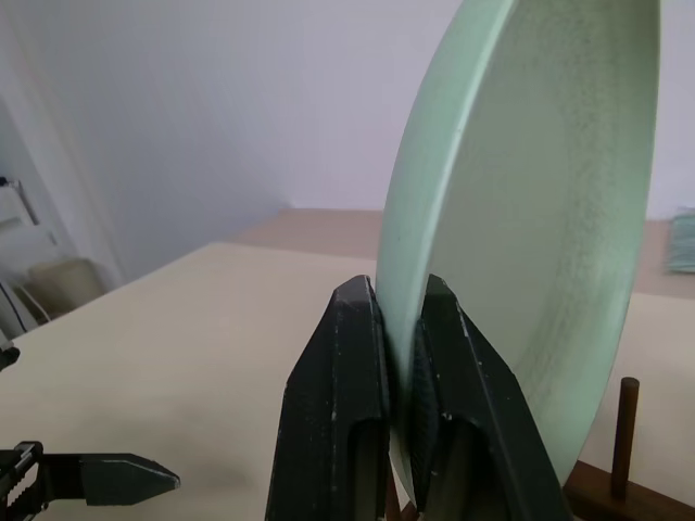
From this vantage point, how far off is the surface at [165, 486], in centimetres? Round it. Answer in JSON.
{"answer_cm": 23}
Kindly provide the distance between the surface at [165, 486] and the surface at [541, 18]. Answer in centimetres. Round it. Answer in JSON.
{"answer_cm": 26}
How far off is the surface at [408, 469] from whoever took this picture, in centimetres? Round it. Answer in JSON.
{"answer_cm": 7}
Which of the surface at [541, 18] and the surface at [389, 315] is at the greater distance from the camera? Answer in JSON.
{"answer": "surface at [541, 18]"}
please estimate depth for the surface at [438, 201]
Answer in centimetres. Round it. Answer in JSON.
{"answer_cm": 7}
